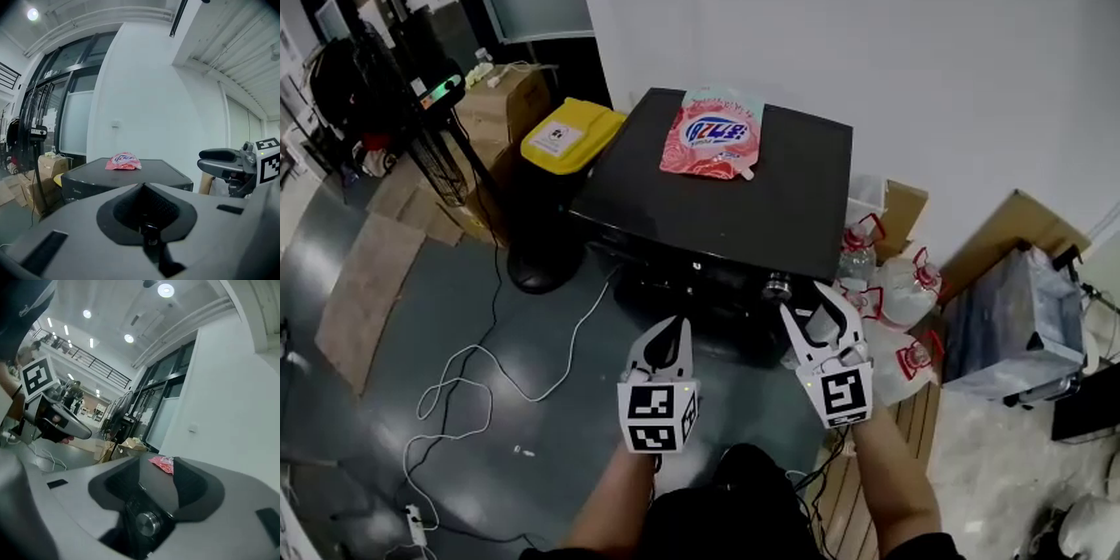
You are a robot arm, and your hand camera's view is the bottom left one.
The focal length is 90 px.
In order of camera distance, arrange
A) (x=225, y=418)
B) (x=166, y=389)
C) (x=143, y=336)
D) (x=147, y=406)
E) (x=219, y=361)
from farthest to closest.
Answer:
1. (x=143, y=336)
2. (x=147, y=406)
3. (x=166, y=389)
4. (x=219, y=361)
5. (x=225, y=418)

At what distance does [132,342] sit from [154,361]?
1811 mm

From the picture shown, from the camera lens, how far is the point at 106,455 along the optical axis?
1340 millimetres

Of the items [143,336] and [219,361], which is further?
[143,336]

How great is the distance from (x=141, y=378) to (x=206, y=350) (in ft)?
13.138

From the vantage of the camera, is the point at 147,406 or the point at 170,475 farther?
the point at 147,406

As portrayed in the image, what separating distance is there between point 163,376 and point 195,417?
8.275 ft

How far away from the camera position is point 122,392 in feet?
17.910

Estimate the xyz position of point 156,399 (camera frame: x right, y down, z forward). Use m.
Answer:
(0.481, -0.633, 2.510)

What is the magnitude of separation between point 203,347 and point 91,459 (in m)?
3.246

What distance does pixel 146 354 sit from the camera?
13.360 feet

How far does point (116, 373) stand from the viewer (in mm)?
5129

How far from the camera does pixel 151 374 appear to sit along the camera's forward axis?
3788mm

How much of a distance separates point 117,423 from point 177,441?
826 mm

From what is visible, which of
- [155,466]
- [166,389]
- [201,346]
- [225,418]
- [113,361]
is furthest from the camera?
[113,361]

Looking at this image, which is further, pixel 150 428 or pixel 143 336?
pixel 143 336

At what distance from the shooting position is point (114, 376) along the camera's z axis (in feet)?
16.763

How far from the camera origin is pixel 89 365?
4.261m

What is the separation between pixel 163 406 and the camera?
2.097 metres

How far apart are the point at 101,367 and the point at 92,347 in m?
1.615

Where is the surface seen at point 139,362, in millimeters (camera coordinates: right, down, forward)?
(-134, -3664, 4901)

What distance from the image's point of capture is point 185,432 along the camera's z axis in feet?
3.144

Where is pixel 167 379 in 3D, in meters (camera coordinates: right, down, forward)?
(0.766, -1.163, 2.219)
